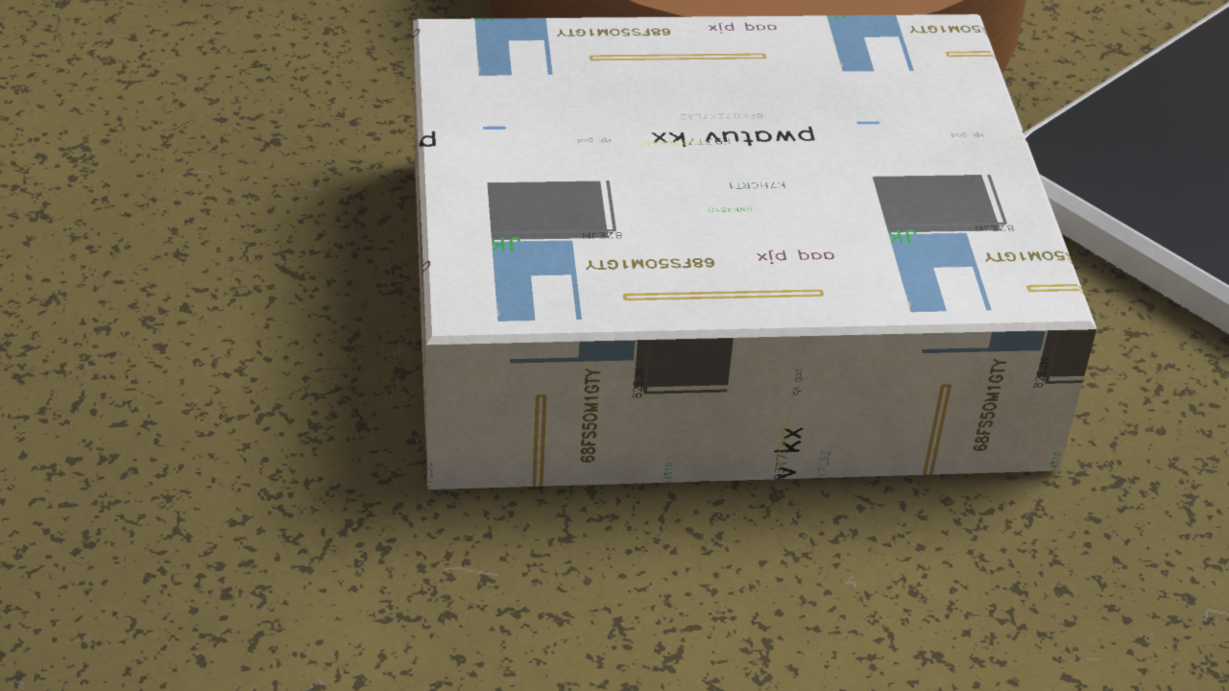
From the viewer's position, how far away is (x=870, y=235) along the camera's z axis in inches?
12.07

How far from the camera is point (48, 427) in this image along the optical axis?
311 millimetres

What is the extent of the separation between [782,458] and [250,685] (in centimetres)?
7.9

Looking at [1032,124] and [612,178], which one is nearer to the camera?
[612,178]

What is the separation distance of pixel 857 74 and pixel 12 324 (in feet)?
0.430

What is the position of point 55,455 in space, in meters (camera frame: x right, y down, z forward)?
(-0.077, 0.015, 0.307)

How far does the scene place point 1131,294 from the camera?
345 millimetres

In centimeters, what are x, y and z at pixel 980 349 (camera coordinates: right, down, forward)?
(4.9, 0.1, 29.6)

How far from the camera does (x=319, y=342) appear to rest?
32.7 cm

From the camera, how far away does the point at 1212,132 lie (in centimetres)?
36.3

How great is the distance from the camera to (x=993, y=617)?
29.4 centimetres

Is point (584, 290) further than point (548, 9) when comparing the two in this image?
No

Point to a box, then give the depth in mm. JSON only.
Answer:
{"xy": [734, 253], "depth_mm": 302}

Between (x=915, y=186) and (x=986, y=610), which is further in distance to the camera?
(x=915, y=186)

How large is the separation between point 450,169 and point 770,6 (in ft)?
0.232

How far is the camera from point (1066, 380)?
30.2 cm

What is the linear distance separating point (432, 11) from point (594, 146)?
8.5cm

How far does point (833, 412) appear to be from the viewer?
0.302m
